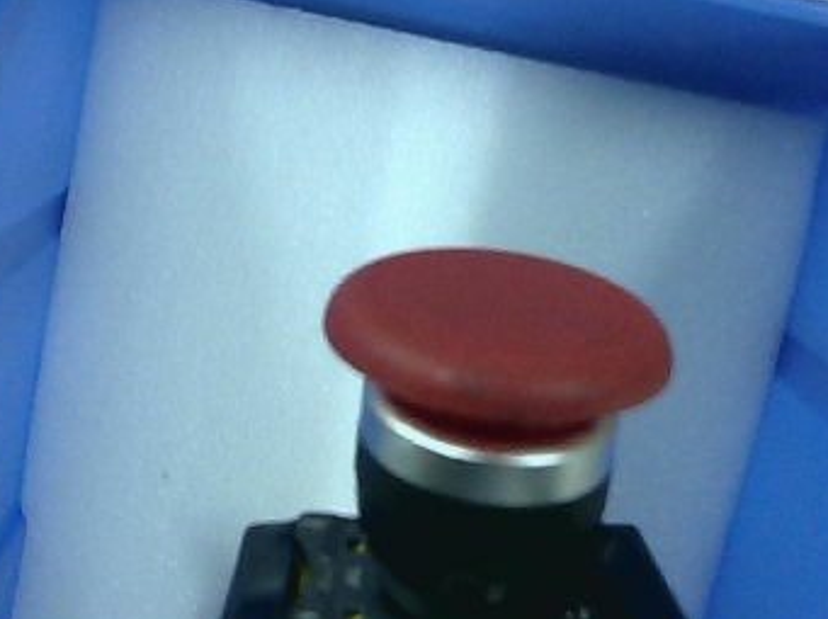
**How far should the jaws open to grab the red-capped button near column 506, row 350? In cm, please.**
4 centimetres

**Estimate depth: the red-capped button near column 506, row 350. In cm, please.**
13 centimetres

